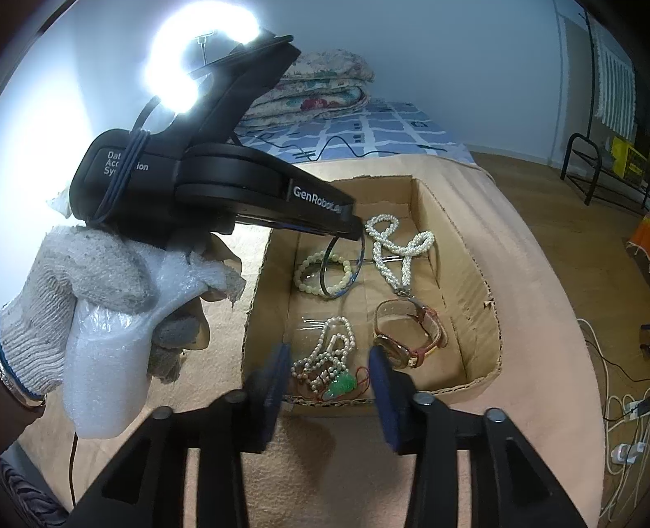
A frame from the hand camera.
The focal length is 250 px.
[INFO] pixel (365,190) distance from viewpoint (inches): 12
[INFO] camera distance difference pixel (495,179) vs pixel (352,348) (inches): 35
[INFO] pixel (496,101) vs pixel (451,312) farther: pixel (496,101)
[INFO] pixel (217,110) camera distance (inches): 3
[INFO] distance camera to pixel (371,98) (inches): 49
